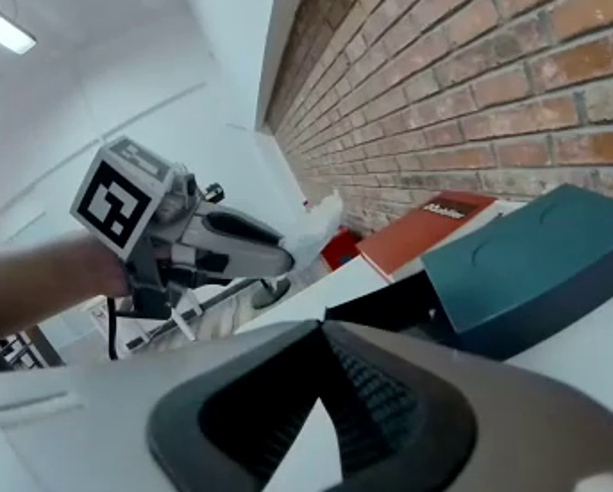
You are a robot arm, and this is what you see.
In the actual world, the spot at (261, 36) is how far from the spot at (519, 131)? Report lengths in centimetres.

My estimate is 89.1 centimeters.

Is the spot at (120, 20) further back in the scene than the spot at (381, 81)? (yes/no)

Yes.

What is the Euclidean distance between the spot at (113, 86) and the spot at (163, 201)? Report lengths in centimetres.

That's roughly 317.5 centimeters.

